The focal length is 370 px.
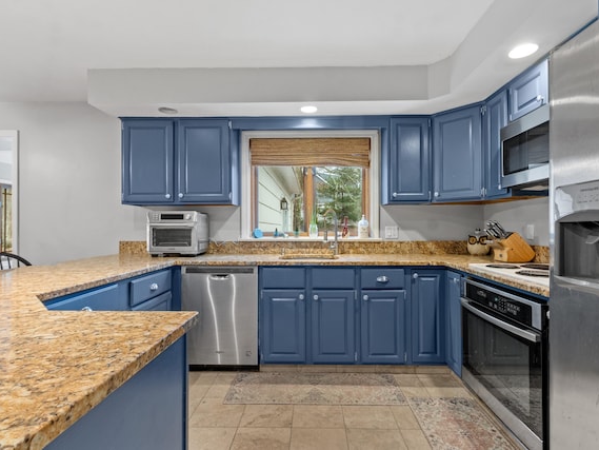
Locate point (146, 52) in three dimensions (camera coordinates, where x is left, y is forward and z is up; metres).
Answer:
(1.09, 2.67, 1.23)

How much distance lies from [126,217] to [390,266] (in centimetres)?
253

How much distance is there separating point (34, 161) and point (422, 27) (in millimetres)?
3662

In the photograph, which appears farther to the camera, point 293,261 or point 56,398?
point 293,261

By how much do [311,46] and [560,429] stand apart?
8.13 feet

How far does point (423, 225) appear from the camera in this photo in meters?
3.45

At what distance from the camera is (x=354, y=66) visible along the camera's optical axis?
9.35 ft

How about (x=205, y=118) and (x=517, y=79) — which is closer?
(x=517, y=79)

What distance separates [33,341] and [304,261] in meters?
2.10

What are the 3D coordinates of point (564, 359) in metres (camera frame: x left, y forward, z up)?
(-0.86, 1.17, -0.43)

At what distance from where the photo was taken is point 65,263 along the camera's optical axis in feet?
8.79

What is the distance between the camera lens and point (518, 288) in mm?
1779

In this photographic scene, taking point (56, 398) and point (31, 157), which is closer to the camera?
point (56, 398)

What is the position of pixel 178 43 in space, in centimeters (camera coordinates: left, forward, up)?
(83, 255, 124)

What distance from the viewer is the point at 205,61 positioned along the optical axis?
281 centimetres

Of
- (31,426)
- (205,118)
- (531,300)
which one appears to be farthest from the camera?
(205,118)

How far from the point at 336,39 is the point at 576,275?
2.03m

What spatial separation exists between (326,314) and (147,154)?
205cm

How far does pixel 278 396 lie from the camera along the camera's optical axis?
98.1 inches

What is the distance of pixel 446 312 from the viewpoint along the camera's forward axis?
109 inches

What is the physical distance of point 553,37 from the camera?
6.23ft

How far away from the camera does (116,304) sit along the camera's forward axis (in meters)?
2.21

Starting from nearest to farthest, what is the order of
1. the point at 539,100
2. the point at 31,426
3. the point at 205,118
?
the point at 31,426 → the point at 539,100 → the point at 205,118
